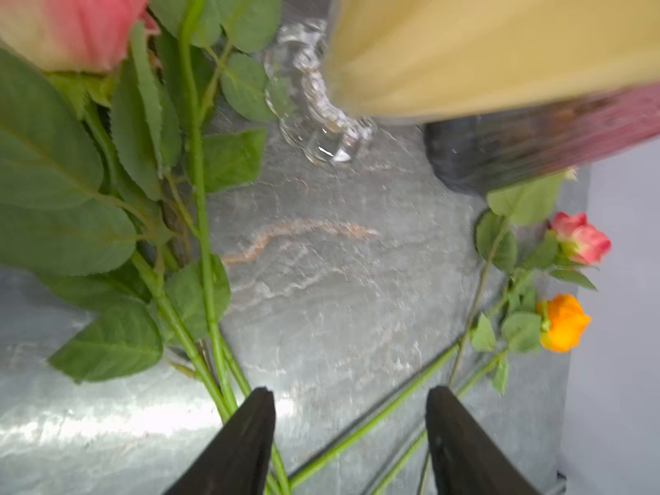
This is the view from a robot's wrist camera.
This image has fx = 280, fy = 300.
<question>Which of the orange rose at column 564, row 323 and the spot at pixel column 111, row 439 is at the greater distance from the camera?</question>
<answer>Looks like the orange rose at column 564, row 323.</answer>
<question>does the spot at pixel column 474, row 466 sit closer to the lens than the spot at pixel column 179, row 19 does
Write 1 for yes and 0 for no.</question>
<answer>1</answer>
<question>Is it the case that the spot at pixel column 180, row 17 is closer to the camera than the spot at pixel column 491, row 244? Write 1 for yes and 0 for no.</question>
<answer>1</answer>
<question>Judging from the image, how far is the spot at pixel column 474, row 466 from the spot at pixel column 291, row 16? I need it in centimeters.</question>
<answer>About 23.3cm, straight-line.</answer>
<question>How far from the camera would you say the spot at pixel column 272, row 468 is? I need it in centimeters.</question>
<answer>The camera is 19.0cm from the spot at pixel column 272, row 468.</answer>
